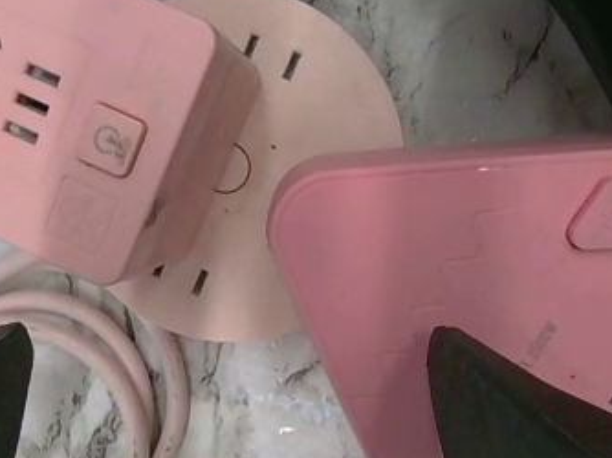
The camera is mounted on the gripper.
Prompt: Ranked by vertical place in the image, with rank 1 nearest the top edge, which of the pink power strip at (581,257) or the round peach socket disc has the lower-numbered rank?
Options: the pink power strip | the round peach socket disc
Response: the round peach socket disc

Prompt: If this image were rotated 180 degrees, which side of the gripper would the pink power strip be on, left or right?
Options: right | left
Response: left

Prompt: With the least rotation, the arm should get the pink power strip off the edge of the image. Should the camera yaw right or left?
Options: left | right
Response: left

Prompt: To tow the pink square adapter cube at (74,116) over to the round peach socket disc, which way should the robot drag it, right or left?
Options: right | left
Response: right

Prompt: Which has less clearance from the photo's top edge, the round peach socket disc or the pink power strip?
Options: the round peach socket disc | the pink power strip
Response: the round peach socket disc

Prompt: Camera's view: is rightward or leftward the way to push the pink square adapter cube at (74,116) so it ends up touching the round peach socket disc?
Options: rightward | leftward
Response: rightward

